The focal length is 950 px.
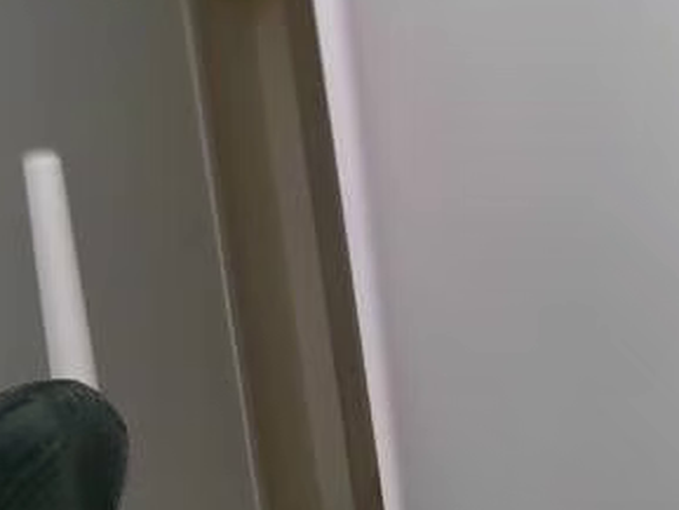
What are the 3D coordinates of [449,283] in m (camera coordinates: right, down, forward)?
(0.008, 0.002, 0.069)

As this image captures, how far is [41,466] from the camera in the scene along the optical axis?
0.258ft

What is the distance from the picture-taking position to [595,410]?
67mm

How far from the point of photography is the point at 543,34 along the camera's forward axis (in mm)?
66

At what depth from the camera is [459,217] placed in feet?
0.223

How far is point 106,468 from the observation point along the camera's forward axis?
0.299 feet

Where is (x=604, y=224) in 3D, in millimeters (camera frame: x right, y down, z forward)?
(18, -2, 67)

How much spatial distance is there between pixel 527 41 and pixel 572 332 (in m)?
0.020

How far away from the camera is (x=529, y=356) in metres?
0.068

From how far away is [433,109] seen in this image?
6.8 cm

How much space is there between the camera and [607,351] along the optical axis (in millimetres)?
67

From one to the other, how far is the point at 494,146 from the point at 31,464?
4.5 centimetres

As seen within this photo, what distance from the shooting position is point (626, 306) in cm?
6.7

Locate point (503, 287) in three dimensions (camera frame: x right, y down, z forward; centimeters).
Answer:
(1.2, 0.2, 6.8)
